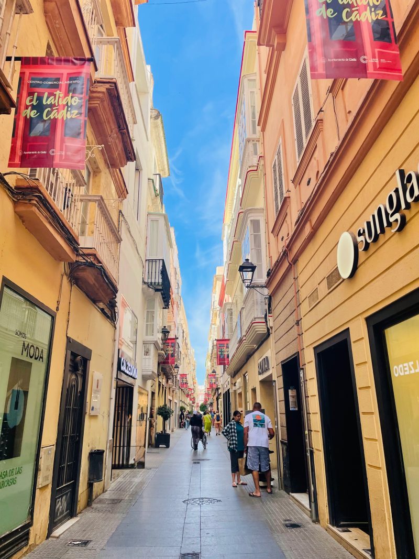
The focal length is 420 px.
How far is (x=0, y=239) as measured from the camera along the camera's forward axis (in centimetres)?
448

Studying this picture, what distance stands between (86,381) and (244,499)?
13.0 feet

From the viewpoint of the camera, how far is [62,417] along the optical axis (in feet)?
21.9

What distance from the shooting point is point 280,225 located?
1007 centimetres

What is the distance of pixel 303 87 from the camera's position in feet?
25.6

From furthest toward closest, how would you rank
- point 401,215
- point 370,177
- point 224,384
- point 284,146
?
point 224,384
point 284,146
point 370,177
point 401,215

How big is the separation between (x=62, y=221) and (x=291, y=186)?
4996mm

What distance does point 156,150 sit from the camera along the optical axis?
22781mm

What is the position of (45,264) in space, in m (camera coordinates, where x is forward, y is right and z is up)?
(5.89, -2.30, 0.21)

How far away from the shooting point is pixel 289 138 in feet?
29.4

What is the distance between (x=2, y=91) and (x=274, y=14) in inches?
284

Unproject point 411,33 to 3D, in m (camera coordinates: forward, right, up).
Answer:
(3.70, 1.79, 2.17)

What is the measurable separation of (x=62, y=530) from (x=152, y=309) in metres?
13.4

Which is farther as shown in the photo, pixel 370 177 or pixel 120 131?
pixel 120 131

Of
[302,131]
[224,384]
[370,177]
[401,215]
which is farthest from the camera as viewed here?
[224,384]

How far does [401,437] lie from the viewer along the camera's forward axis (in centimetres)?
423

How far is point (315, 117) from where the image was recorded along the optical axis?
697 cm

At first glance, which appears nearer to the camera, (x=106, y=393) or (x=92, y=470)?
(x=92, y=470)

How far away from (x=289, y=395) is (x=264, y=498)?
2.10 m

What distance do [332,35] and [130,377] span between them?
11385 millimetres

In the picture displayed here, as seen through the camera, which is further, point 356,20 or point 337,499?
point 337,499

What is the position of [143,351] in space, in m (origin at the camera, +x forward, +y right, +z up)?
(18.78, -2.95, -3.22)

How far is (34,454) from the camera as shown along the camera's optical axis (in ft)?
18.4
